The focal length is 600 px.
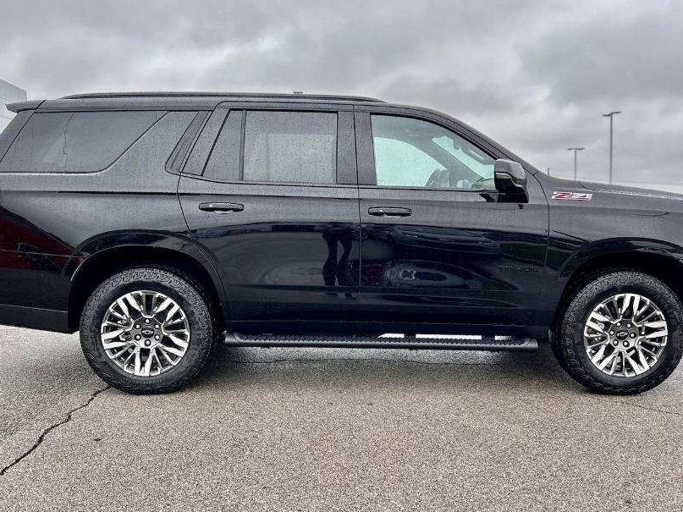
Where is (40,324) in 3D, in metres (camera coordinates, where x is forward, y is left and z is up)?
(3.96, 2.00, -0.45)

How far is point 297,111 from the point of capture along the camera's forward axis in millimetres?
4119

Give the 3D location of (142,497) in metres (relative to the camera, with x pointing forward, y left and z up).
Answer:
(2.55, 0.85, -1.04)

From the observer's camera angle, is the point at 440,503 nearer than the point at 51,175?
Yes

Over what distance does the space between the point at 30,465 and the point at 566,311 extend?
3.24m

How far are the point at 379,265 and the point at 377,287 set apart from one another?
0.48 feet

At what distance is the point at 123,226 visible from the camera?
12.7 ft

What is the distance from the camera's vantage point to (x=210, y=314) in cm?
395

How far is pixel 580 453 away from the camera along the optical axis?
3032 millimetres

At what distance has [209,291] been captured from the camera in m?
4.08

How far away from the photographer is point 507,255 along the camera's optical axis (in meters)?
3.89

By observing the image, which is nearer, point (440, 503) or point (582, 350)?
point (440, 503)

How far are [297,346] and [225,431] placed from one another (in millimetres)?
782

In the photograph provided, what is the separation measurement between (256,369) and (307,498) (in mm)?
2096

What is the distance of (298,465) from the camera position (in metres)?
2.87

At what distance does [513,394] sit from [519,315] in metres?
0.54

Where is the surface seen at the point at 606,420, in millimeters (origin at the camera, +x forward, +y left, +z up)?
(3521, -1580, -979)

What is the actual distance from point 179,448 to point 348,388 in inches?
53.1

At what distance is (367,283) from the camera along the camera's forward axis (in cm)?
390

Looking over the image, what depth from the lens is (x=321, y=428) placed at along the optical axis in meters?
3.35
